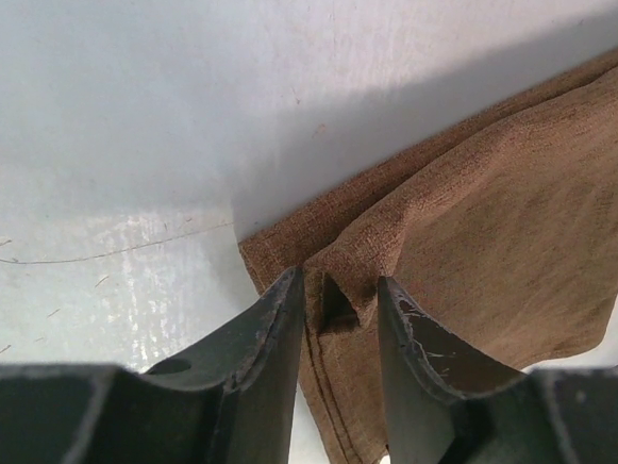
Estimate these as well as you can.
Q: What's the camera's distance to the spot at (105, 49) in cm? Format: JSON
A: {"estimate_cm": 11.3}
Q: From the camera, how far is the spot at (474, 281) in cm? Format: JSON
A: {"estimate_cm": 24.2}
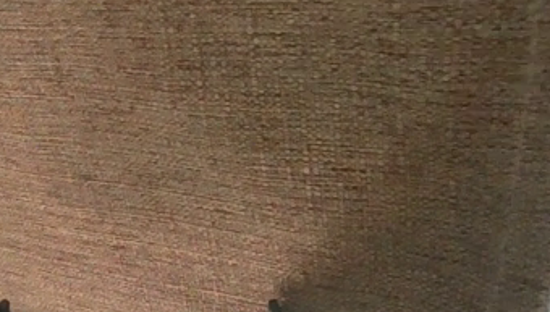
Q: What's the camera's distance to the spot at (508, 113) in cm? Format: JSON
A: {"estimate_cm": 11.1}
Q: From the camera, how far is the spot at (167, 172) in cm? Format: JSON
A: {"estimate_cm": 14.4}
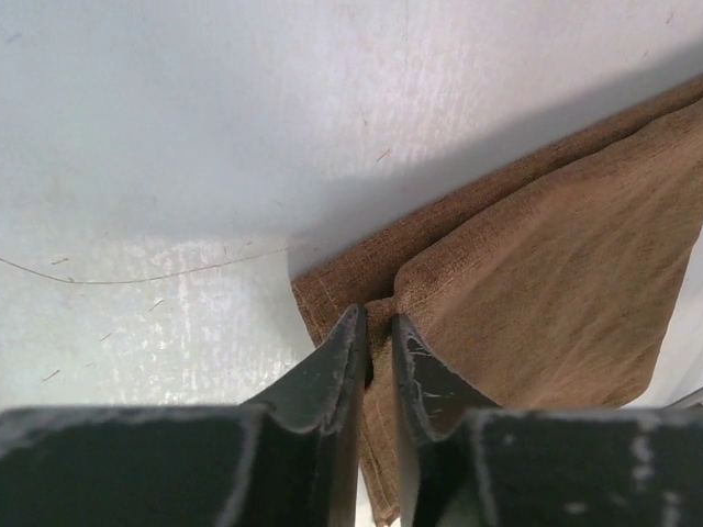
Q: What's the camera's distance to the spot at (69, 219) in cm? Format: JSON
A: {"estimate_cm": 12.1}
Q: From the camera, how far is the spot at (349, 287) in cm? Format: JSON
A: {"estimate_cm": 16.7}
